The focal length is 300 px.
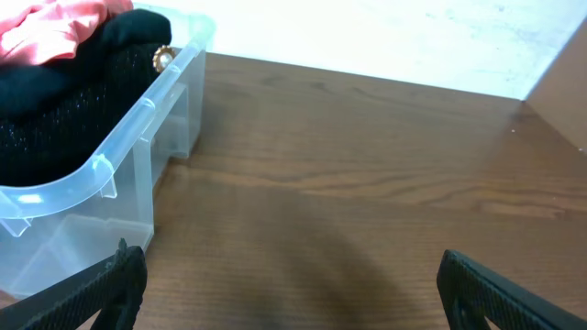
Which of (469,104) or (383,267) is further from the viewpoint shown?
(469,104)

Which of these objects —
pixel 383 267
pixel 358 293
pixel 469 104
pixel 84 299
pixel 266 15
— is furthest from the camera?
pixel 469 104

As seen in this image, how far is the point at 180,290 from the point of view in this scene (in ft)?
0.76

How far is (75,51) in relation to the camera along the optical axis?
0.628 feet

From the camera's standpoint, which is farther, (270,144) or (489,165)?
(489,165)

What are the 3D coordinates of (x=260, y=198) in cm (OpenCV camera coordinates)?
(-3.2, 3.7, 31.4)

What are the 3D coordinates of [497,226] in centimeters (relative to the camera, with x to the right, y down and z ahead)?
(23.7, 7.2, 33.8)

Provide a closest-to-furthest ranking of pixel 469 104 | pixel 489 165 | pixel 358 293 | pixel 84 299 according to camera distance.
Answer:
pixel 84 299, pixel 358 293, pixel 489 165, pixel 469 104

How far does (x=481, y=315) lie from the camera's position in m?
0.08

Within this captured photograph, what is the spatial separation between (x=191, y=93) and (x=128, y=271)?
24.6 centimetres

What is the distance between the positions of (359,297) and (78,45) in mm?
286

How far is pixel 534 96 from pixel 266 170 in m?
0.63

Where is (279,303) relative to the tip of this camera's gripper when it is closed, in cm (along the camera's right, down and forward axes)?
(-0.9, 7.6, 13.9)

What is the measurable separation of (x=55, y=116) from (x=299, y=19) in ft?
1.46

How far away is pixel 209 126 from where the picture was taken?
39.5cm

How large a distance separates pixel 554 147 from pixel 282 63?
0.51m

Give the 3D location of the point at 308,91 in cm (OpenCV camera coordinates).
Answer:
(3.1, -12.6, 51.6)

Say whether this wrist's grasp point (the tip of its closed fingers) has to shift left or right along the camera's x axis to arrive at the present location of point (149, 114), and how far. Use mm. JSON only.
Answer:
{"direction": "left", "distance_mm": 86}

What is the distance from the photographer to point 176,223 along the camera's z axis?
0.28m

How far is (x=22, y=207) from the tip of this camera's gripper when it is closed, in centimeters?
12.4

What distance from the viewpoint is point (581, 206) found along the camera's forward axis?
1.283ft

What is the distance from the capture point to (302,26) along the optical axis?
549mm

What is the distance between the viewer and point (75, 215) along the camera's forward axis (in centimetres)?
16.4

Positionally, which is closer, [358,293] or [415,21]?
[358,293]

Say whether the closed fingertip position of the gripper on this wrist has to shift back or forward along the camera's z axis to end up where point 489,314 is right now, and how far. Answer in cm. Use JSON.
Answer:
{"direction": "back", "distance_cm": 2.3}

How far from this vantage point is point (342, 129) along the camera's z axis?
1.439 ft

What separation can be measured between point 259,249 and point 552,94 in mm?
666
